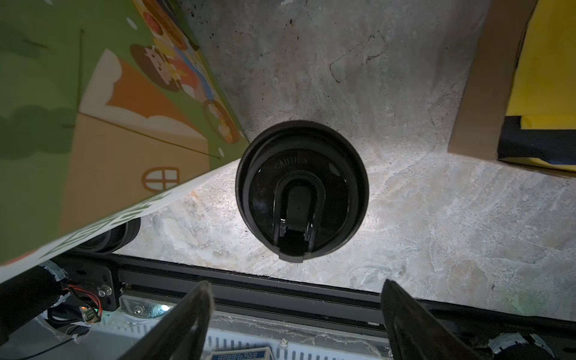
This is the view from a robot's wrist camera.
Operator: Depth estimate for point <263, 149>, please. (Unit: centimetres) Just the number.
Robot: 12.2
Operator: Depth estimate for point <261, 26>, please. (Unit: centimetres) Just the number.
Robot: 19.8
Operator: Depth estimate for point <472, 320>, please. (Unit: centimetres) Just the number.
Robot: 25.1
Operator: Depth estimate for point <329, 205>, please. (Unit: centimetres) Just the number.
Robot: 12.2
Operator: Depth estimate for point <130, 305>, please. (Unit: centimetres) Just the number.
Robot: 28.7
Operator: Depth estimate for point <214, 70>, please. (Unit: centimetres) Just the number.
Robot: 21.1
